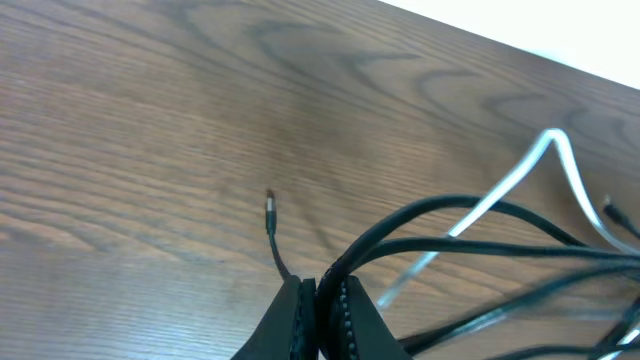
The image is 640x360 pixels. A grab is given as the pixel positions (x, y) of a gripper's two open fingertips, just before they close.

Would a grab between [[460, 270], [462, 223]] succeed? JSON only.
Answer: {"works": true}

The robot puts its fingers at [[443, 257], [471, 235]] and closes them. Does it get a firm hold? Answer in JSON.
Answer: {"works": false, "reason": "slips"}

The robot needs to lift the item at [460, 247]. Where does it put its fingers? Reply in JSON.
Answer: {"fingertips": [[463, 231], [465, 263]]}

